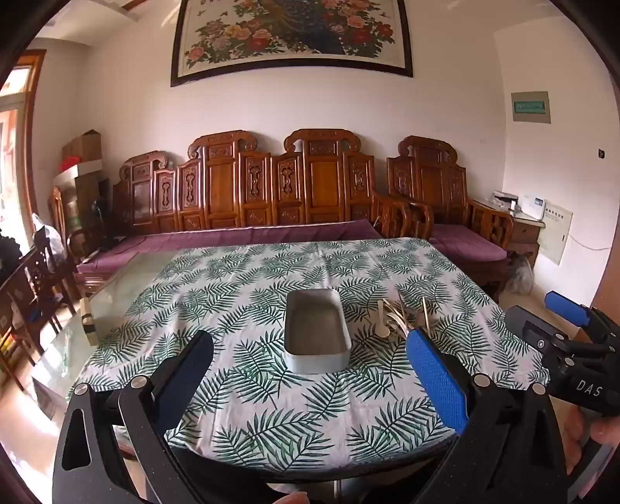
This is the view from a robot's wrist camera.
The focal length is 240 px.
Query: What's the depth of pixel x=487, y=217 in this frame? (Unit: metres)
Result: 1.300 metres
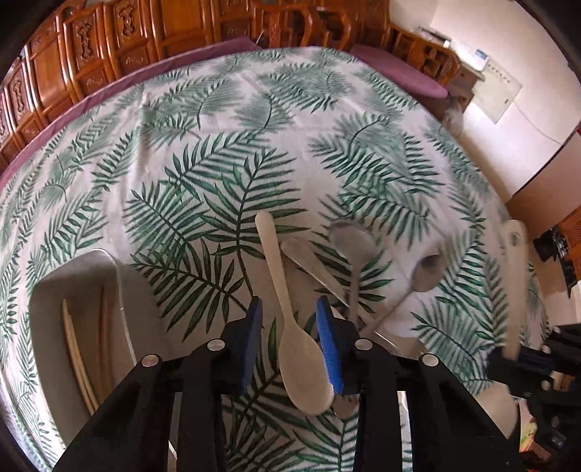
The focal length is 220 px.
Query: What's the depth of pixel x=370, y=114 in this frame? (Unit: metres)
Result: 0.276 metres
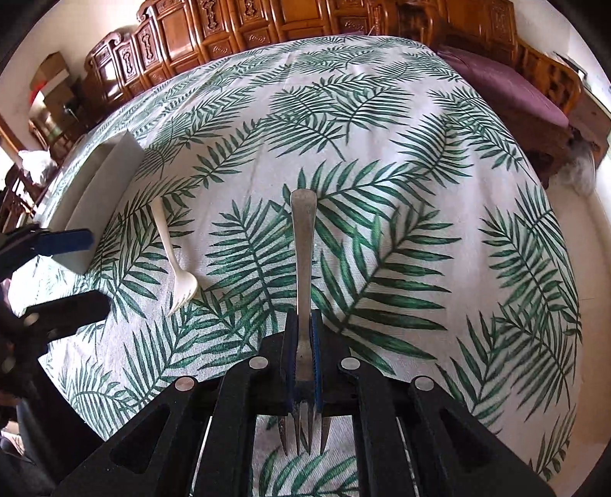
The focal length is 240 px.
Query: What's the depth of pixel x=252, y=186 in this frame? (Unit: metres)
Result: 0.192 metres
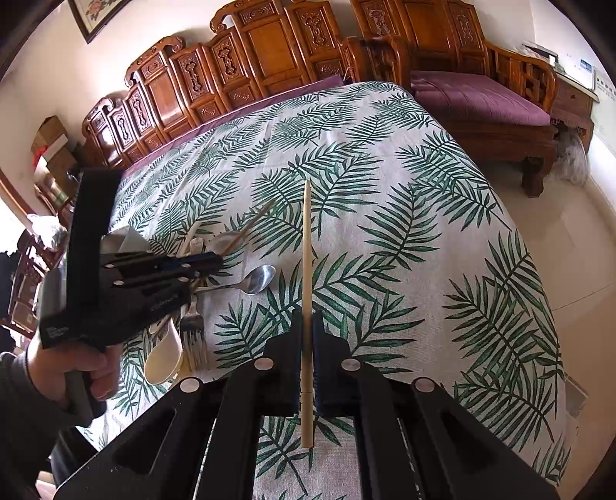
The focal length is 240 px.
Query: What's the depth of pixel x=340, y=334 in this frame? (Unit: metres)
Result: 0.178 metres
